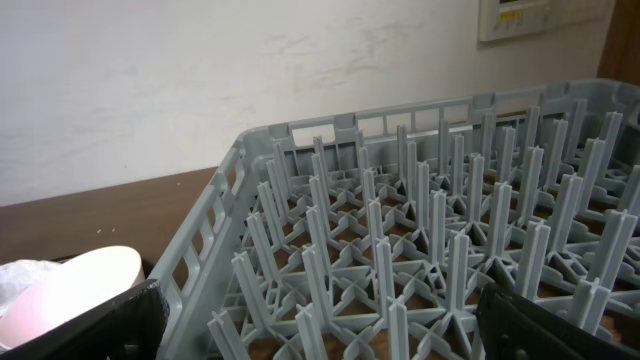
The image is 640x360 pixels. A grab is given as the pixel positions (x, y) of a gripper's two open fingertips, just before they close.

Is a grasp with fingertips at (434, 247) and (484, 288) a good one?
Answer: Yes

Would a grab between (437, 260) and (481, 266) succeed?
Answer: Yes

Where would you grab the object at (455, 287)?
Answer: [[435, 265], [482, 266]]

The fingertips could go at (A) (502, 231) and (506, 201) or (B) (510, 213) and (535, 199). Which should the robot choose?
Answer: A

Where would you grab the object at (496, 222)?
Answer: [[484, 220], [513, 207]]

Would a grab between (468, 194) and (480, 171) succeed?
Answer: Yes

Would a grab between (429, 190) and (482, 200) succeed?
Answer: No

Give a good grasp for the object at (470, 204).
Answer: [[460, 191], [487, 172]]

